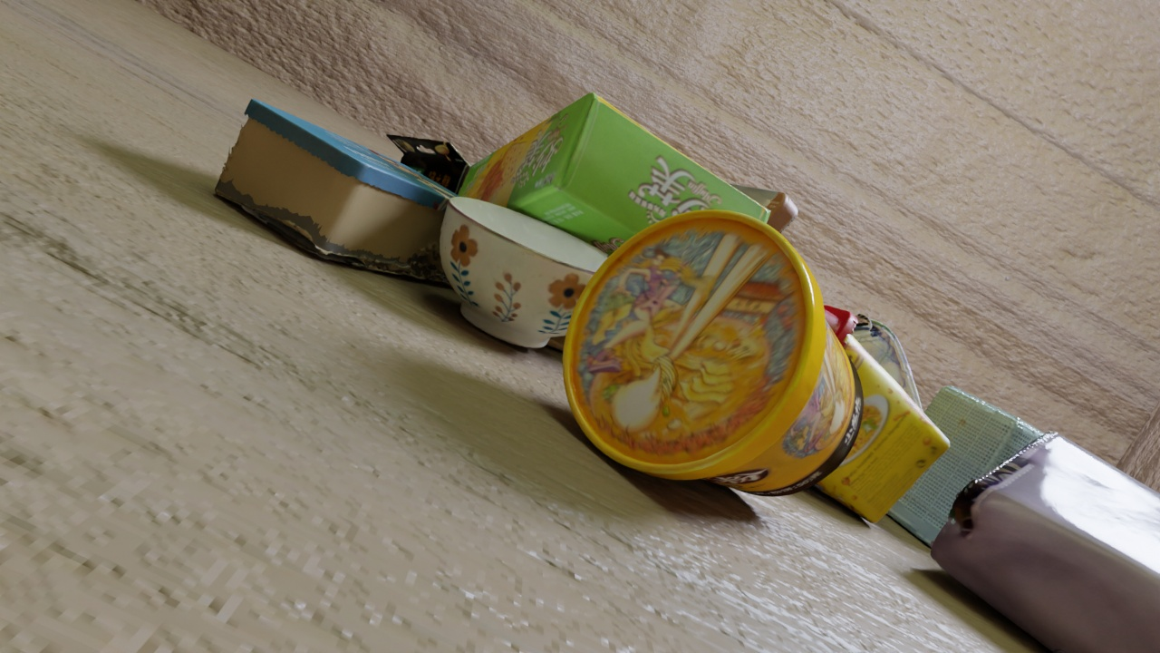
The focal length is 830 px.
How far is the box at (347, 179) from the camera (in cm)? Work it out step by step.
Edges: (217, 181), (446, 279)
Real size ≈ 14.8 cm
Size in pixels = √((446 - 217)² + (279 - 181)²) = 249 px
Depth = focal length × real size / size in pixels = 830 × 14.8 / 249 = 49.3 cm
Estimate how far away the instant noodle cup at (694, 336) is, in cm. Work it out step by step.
Edges: (563, 379), (859, 379)
Real size ≈ 14.0 cm
Size in pixels = 859 - 563 = 296 px
Depth = focal length × real size / size in pixels = 830 × 14.0 / 296 = 39.3 cm
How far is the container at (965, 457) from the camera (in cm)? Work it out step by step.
Edges: (888, 515), (999, 408)
Real size ≈ 11.8 cm
Size in pixels = √((999 - 888)² + (515 - 408)²) = 154 px
Depth = focal length × real size / size in pixels = 830 × 11.8 / 154 = 63.6 cm
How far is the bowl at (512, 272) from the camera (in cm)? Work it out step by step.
Edges: (446, 203), (597, 270)
Real size ≈ 9.7 cm
Size in pixels = √((597 - 446)² + (270 - 203)²) = 165 px
Depth = focal length × real size / size in pixels = 830 × 9.7 / 165 = 48.8 cm
